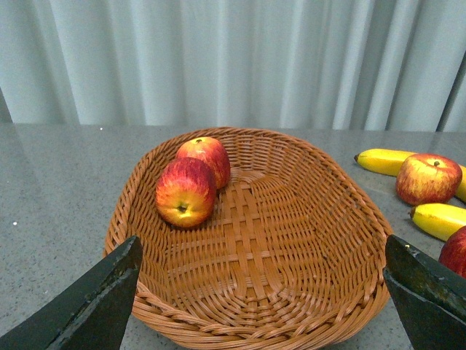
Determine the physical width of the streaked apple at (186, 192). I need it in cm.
roughly 6.3 cm
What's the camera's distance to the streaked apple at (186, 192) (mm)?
Its depth is about 293 mm.
